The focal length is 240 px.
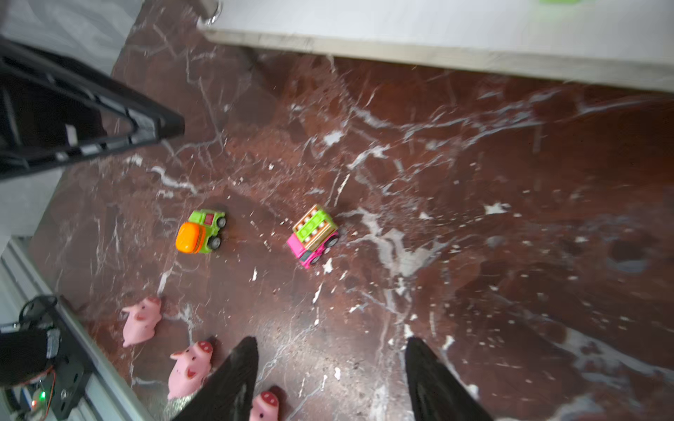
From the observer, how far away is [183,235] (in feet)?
0.825

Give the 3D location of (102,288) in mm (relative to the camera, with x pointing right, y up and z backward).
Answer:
(-326, -104, -345)

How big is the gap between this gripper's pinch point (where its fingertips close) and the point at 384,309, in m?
0.115

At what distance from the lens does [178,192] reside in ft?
1.071

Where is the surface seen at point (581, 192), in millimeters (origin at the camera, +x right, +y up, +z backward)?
(176, 13, -165)

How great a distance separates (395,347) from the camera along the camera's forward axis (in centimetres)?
18.7

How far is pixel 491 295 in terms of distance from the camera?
0.172 m

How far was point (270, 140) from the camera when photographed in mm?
284

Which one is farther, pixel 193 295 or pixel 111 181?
pixel 111 181

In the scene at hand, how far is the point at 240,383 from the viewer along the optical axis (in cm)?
7.7

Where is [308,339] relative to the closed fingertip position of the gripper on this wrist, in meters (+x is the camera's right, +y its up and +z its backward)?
(-0.016, -0.057, -0.120)

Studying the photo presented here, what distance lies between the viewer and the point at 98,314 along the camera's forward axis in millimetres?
334

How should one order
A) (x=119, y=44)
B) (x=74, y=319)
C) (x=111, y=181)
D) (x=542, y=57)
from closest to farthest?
(x=542, y=57) → (x=74, y=319) → (x=111, y=181) → (x=119, y=44)

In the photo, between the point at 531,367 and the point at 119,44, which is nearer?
the point at 531,367

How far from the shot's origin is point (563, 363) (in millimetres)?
150

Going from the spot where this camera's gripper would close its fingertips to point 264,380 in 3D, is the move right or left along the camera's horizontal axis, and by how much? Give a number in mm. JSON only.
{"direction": "left", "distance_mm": 58}

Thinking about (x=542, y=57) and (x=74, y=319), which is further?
(x=74, y=319)

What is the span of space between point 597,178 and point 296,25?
25.8cm

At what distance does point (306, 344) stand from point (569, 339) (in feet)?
0.615

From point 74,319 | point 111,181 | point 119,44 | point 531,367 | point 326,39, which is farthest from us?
point 119,44

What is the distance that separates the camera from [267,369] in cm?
22.3

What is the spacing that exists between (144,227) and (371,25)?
0.367 m

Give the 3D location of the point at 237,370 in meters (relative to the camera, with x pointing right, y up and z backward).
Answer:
(-0.028, -0.047, -0.075)

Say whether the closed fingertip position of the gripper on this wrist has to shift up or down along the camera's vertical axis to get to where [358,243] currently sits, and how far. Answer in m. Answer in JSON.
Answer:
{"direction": "up", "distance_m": 0.024}

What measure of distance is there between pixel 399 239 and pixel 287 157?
5.83 inches

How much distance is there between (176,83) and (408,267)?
1.439 ft

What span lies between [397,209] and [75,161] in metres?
0.220
